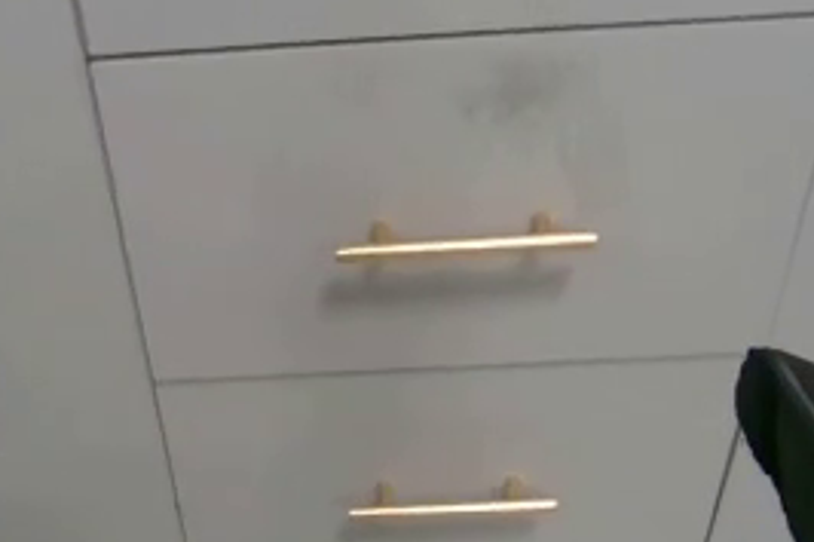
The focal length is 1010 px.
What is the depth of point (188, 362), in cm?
68.9
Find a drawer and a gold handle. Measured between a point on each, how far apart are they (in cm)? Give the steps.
Drawer: at (628, 130), depth ≈ 58.1 cm
Gold handle: at (549, 237), depth ≈ 61.7 cm
Difference in the image plane ≈ 6.8 cm
Depth difference = 61.7 − 58.1 = 3.6 cm
Distance = √(difference in the image plane² + depth difference²) = √(6.8² + 3.6²) = 7.7 cm
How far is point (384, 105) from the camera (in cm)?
56.5
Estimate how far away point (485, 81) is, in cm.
55.7
